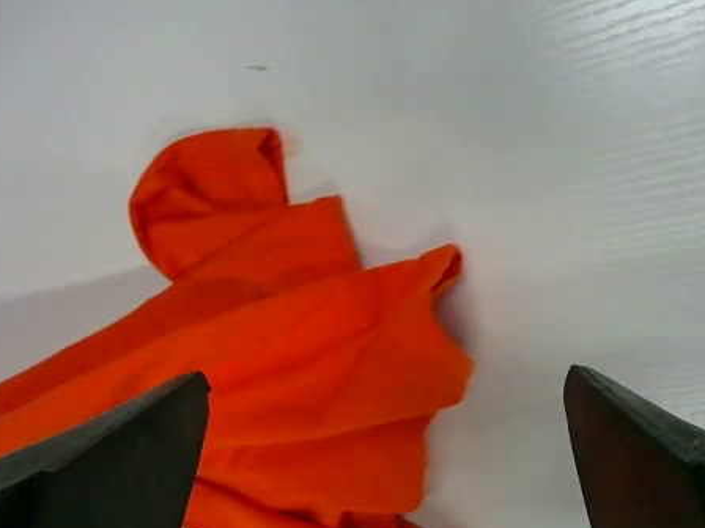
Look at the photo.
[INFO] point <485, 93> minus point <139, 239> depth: -8.2 cm
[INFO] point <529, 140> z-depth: 26.6 cm
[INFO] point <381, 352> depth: 28.3 cm
